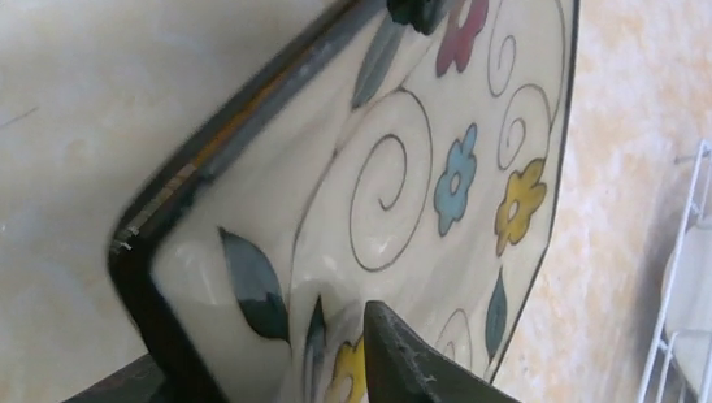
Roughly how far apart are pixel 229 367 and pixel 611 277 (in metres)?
0.34

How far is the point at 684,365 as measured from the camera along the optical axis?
1.156 feet

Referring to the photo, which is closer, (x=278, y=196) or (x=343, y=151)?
(x=278, y=196)

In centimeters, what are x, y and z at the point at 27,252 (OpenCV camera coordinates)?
(-9.5, 1.5, 15.4)

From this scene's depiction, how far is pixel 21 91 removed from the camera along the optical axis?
6.25 inches

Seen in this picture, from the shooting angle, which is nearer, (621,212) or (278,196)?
(278,196)

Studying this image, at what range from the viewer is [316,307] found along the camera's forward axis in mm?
130

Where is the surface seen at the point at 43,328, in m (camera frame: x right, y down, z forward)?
(-0.091, 0.037, 0.154)

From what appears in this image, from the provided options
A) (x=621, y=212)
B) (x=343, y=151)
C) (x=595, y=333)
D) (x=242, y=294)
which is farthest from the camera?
(x=621, y=212)

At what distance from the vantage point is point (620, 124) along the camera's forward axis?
406 millimetres

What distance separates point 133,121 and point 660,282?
0.39 metres

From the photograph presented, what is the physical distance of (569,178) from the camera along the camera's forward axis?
0.35 m

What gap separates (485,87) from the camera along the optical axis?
20.1 centimetres

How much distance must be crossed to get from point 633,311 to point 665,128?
15.6cm

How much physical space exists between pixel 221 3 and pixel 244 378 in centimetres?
15.3

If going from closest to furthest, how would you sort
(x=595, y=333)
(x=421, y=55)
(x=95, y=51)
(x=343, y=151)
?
(x=343, y=151) < (x=421, y=55) < (x=95, y=51) < (x=595, y=333)

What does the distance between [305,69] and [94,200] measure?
0.10 metres

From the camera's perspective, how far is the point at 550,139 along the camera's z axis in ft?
0.87

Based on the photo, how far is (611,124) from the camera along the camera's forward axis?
1.307ft

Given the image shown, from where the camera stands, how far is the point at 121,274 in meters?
0.07

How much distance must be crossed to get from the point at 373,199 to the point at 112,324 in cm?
9.1

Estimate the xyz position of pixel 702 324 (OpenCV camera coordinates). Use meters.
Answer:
(0.210, 0.075, 0.353)
